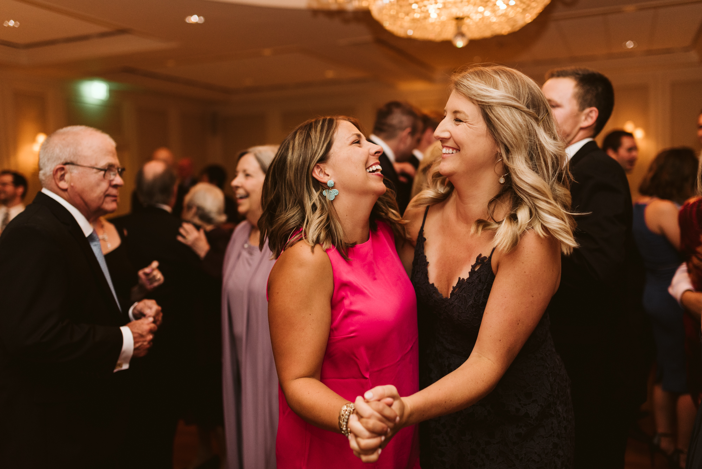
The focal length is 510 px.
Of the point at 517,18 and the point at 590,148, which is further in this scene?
the point at 517,18

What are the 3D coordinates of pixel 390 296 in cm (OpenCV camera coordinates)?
(12, 18, 153)

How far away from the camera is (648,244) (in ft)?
11.6

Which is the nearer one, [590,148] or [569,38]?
[590,148]

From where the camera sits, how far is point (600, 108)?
222 cm

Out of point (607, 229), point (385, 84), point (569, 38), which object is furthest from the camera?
point (385, 84)

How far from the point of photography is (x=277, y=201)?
164 cm

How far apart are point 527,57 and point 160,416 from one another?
701 cm

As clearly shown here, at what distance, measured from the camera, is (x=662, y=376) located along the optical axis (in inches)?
141

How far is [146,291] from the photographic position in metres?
2.60

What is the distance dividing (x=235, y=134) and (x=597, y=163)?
412 inches

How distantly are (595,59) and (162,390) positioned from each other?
25.7 feet

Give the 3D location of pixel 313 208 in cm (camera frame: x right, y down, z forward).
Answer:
(-11, -8, 158)

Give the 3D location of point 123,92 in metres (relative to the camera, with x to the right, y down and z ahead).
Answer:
(-4.20, -2.62, 9.46)

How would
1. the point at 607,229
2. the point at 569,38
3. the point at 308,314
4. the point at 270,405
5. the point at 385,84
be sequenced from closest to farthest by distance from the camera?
the point at 308,314 < the point at 607,229 < the point at 270,405 < the point at 569,38 < the point at 385,84

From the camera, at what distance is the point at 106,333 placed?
1.86 meters

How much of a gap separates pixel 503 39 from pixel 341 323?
5.97 metres

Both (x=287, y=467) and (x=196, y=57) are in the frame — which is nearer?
(x=287, y=467)

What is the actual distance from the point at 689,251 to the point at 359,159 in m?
1.40

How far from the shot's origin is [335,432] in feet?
4.60

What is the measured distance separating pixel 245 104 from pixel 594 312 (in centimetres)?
1052

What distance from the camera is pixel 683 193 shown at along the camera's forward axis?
3521mm

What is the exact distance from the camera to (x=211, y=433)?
3639 millimetres
